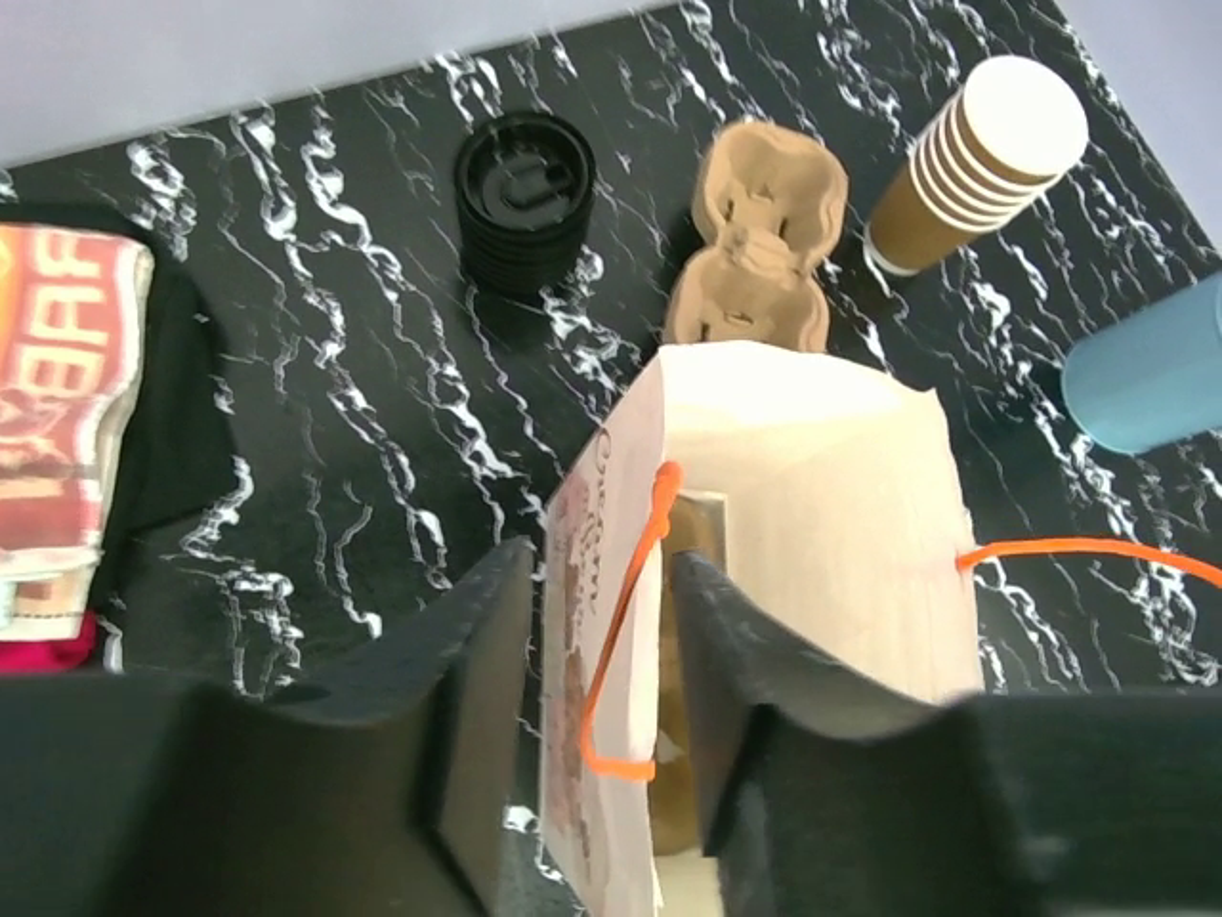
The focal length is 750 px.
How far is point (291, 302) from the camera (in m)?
0.511
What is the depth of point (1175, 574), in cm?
59.9
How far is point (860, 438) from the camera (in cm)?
30.5
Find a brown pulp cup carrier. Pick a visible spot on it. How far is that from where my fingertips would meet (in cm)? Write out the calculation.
Where the fingertips would meet: at (604, 562), depth ≈ 14.9 cm
Brown pulp cup carrier: at (770, 201), depth ≈ 57.7 cm
Ahead = object depth - fingertip depth = 57.7 - 14.9 = 42.8 cm
Right of the fingertips ≈ 12.4 cm
Down from the fingertips ≈ -22.4 cm
Distance = sqrt(ahead^2 + right^2 + down^2) = sqrt(42.8^2 + 12.4^2 + (-22.4)^2) = 49.9 cm
